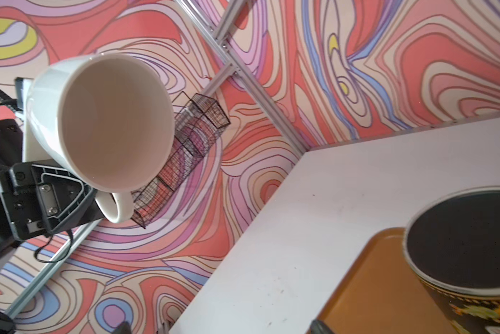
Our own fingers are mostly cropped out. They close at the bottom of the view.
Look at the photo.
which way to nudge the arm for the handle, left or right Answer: Left.
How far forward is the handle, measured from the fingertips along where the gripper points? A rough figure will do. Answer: 12 cm.
